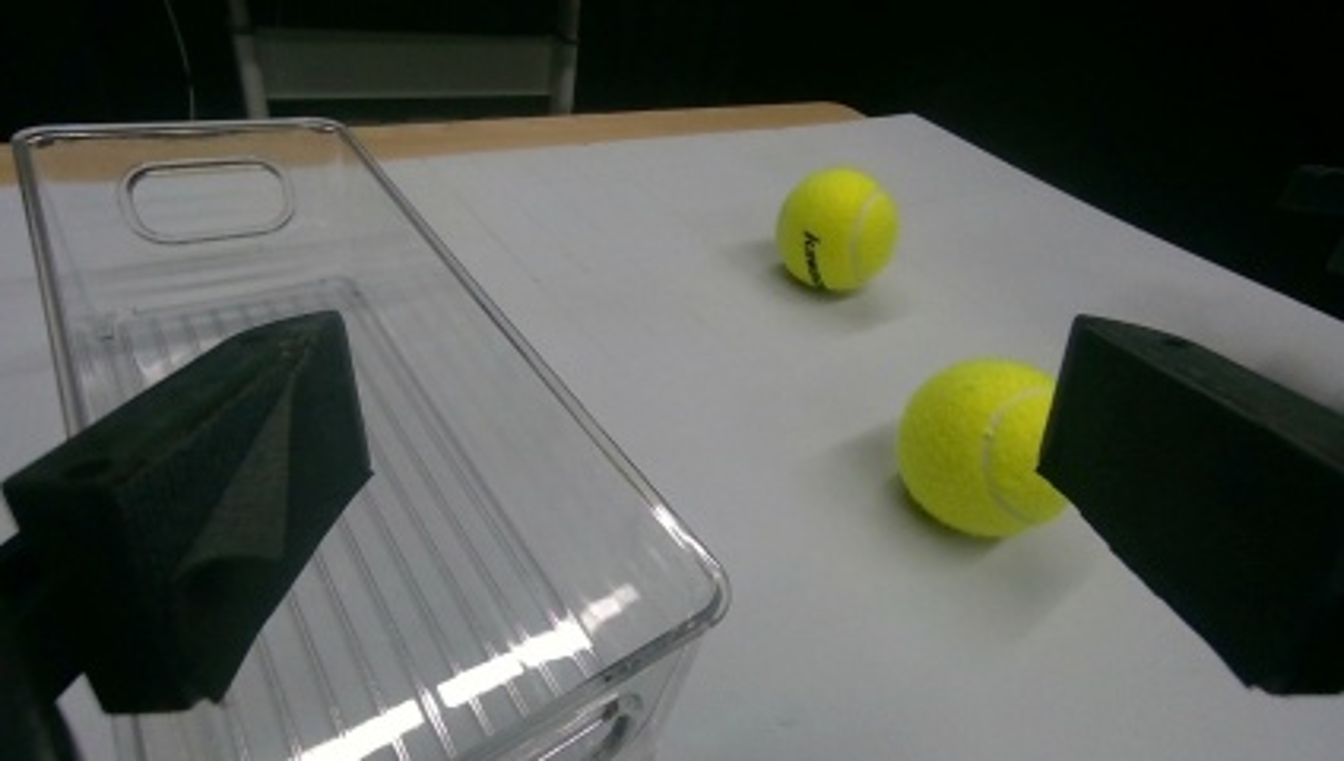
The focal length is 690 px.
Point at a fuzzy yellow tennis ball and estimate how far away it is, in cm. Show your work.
Pixel: (977, 410)
Endpoints: (969, 363), (987, 533)
Size in the image = sqrt((987 - 969)^2 + (533 - 363)^2) = 171 px
Physical size: about 6.3 cm
Depth = focal length * physical size / size in the image = 690 * 6.3 / 171 = 25.4 cm
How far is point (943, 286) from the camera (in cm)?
44.1
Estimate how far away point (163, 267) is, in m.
0.269
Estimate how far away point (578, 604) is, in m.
0.214
